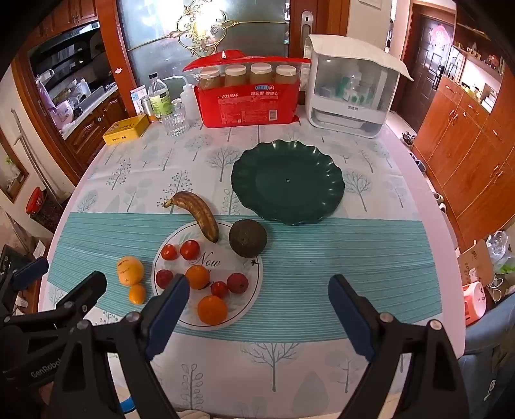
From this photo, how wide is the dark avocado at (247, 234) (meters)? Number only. 0.060
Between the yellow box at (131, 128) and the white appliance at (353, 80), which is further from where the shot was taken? yellow box
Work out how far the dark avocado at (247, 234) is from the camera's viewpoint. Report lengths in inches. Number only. 11.9
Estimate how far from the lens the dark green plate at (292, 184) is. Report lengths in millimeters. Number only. 414
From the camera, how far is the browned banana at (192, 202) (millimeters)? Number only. 362
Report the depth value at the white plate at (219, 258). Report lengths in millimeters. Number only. 339
